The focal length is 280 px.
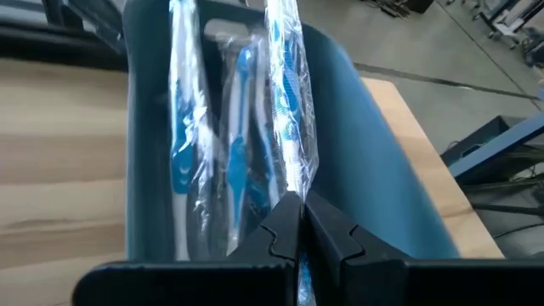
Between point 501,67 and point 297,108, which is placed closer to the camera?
point 297,108

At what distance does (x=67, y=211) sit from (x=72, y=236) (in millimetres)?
15

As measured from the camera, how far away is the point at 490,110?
2.872 meters

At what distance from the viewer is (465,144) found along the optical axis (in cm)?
159.9

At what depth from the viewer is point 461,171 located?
126.4 cm

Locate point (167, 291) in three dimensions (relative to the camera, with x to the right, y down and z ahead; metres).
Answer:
(-0.014, 0.018, 0.036)

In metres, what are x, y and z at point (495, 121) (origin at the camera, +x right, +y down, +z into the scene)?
(1.195, -0.172, 1.506)

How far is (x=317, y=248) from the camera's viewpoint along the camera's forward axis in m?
0.078

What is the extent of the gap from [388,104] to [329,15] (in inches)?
105.73

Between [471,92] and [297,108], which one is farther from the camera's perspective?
[471,92]

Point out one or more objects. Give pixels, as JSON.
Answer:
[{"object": "clear wrapper", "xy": [285, 101]}]

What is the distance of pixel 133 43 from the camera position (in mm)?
147

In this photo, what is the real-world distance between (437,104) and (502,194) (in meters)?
1.119

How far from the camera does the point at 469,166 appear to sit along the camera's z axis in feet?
4.016

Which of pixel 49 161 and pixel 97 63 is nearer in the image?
pixel 49 161

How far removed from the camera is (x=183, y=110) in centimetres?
14.4

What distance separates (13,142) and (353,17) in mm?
3199

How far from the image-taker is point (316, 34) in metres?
0.208
